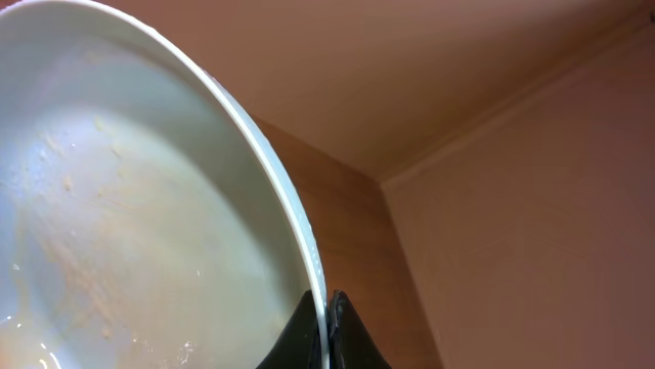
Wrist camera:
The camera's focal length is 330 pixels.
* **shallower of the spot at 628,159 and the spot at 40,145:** the spot at 40,145
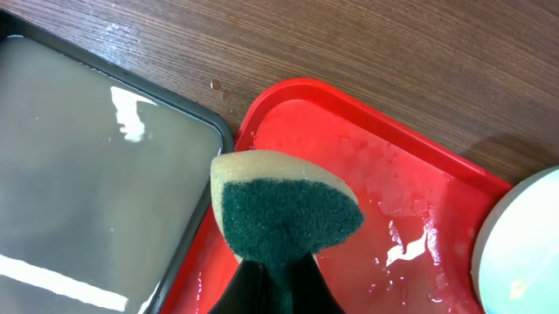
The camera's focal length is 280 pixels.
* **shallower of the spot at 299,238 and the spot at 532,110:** the spot at 299,238
